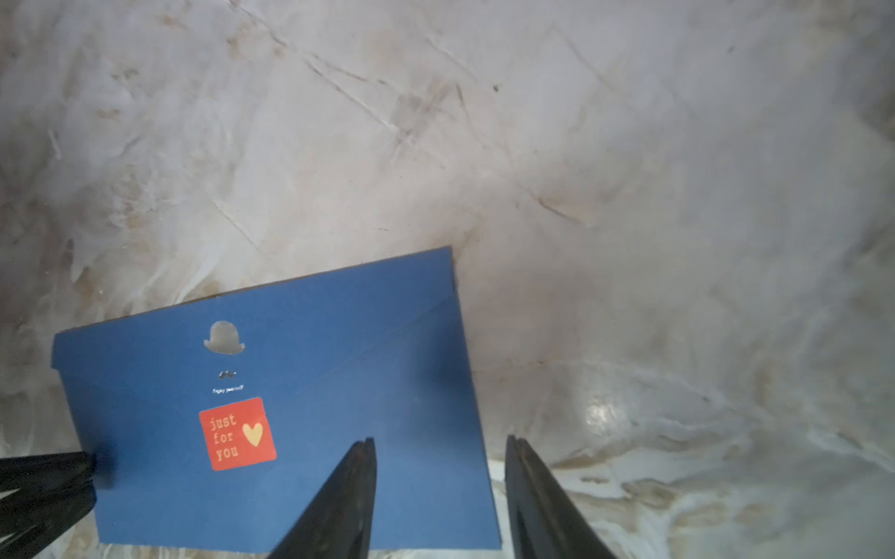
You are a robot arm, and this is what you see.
The fingertips would draw level with the navy envelope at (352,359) after a forward move of thirty-seven millimetres.
To line the gripper up with the navy envelope, it needs to move thirty-seven millimetres to the left.
